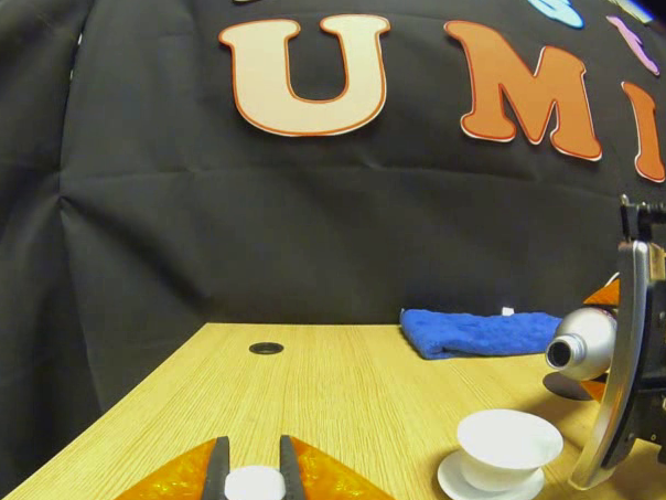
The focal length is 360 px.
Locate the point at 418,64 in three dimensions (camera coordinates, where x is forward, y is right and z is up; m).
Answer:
(0.589, 0.189, 0.408)

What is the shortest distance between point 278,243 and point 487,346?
41.3 cm

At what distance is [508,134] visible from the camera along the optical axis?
0.600m

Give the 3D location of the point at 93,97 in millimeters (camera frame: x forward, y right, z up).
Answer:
(520, -437, 369)

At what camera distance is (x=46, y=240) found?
460 mm

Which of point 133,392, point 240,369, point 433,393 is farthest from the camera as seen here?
point 240,369

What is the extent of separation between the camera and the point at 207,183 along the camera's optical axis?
0.612 metres

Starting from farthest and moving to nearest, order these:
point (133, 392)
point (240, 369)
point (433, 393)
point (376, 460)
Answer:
1. point (240, 369)
2. point (433, 393)
3. point (133, 392)
4. point (376, 460)

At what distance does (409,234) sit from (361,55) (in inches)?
15.71

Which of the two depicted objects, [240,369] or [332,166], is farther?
[332,166]

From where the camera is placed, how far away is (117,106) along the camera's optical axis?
0.544m

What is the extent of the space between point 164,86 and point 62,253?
42.3cm

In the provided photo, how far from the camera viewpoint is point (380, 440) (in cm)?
29.1

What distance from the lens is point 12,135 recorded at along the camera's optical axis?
1.196 ft

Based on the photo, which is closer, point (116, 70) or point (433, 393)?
point (433, 393)

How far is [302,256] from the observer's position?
0.642 meters

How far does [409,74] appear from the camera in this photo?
23.35 inches

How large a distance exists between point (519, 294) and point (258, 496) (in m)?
0.716

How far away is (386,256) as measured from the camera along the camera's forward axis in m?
0.650

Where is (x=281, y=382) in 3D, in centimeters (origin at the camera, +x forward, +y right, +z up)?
(42.6, -6.2, -19.5)

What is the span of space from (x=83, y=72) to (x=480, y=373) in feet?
3.057

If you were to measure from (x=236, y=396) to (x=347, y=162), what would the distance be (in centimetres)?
47.2
